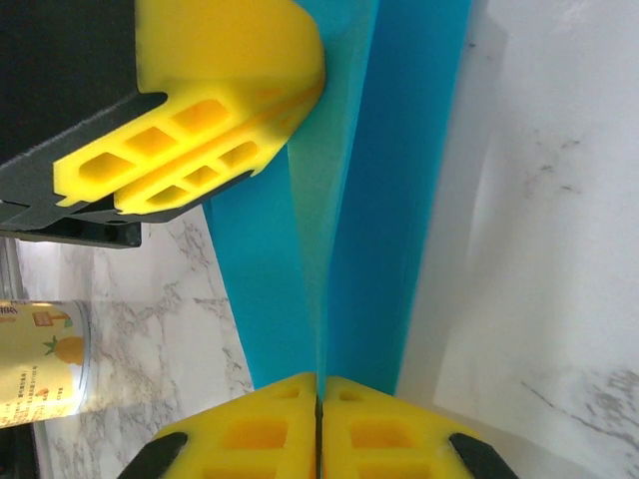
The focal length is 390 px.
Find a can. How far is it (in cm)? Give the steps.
Location: (45, 341)
Edge pixels: (44, 302), (44, 418)
Apparent size = 418 - 302 = 116 px
Physical size ≈ 6.7 cm
Depth = focal length * physical size / apparent size = 390 * 6.7 / 116 = 22.5 cm
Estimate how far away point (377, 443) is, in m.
0.071
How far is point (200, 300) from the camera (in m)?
0.153
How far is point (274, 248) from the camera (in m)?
0.121
